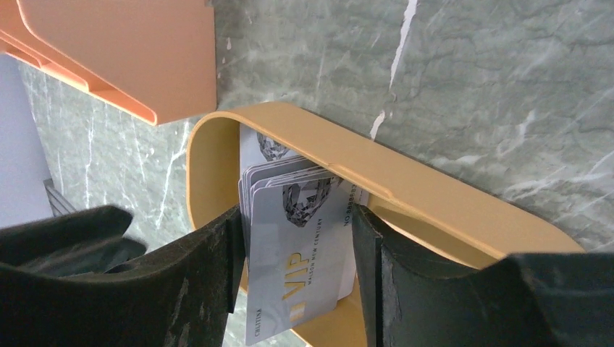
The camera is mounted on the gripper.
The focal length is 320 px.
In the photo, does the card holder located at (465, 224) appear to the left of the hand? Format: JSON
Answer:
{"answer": false}
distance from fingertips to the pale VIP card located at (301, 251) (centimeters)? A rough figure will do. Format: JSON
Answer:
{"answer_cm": 2}
